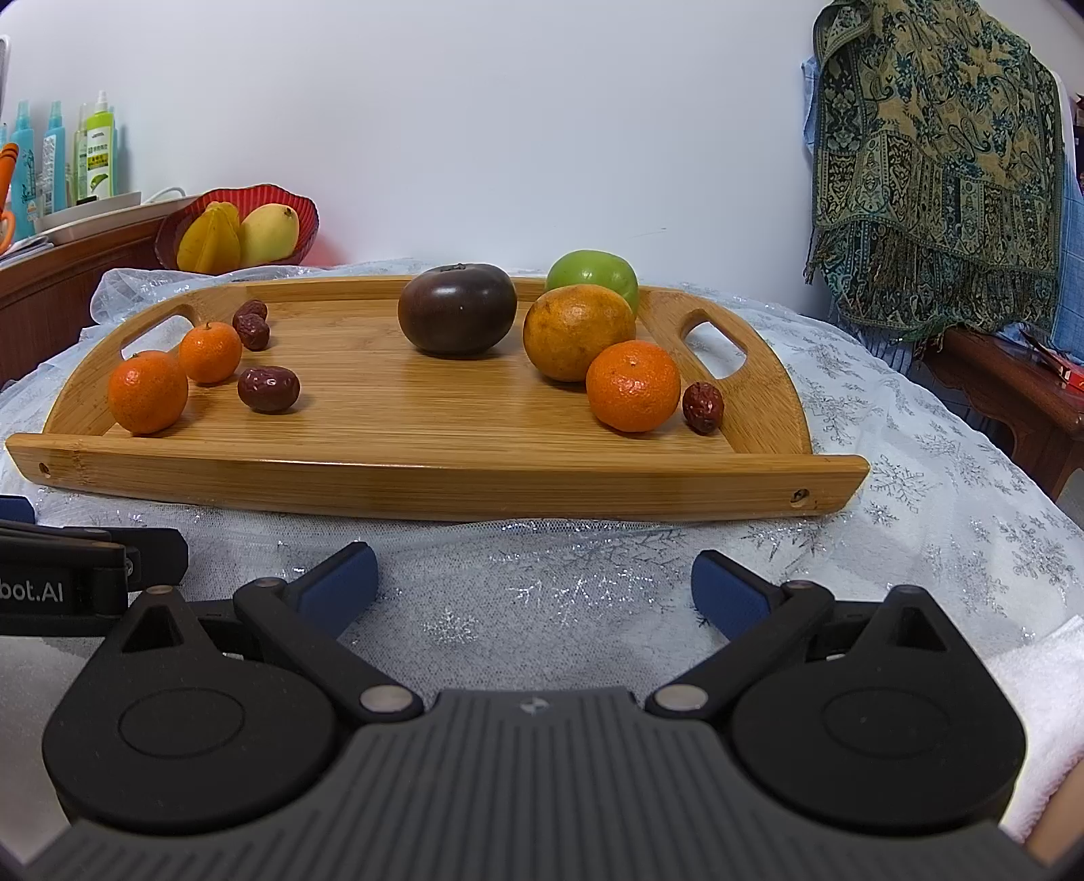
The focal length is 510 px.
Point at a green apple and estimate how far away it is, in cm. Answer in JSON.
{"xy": [581, 267], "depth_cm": 27.7}
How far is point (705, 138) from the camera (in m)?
0.599
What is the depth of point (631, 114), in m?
0.587
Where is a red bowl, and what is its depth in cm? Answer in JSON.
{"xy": [171, 234], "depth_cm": 47.6}
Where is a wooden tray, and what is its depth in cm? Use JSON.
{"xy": [389, 429], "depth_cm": 20.3}
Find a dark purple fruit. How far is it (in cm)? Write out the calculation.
Position in the image: (453, 310)
Edges: (457, 264), (457, 355)
Size in pixels = 355 - 264 = 91 px
Actual size: about 4.9 cm
Depth = focal length * actual size / size in pixels = 510 * 4.9 / 91 = 27.5 cm
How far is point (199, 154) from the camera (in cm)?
57.6
